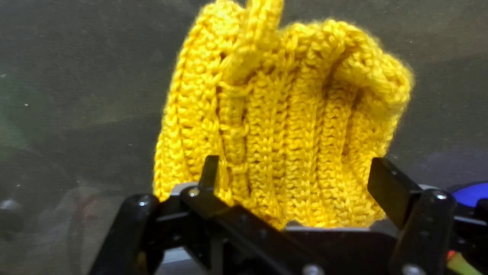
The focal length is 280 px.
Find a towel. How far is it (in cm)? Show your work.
Position in the image: (282, 114)
Edges: (170, 90), (391, 139)
Size in pixels = √((391 - 170)² + (139 - 90)²) = 226 px
Real size ≈ 13.6 cm
Distance from the camera = focal length · real size / size in pixels = 280 · 13.6 / 226 = 16.8 cm
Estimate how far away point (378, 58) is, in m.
0.138
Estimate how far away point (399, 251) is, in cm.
7.6
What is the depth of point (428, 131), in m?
0.233
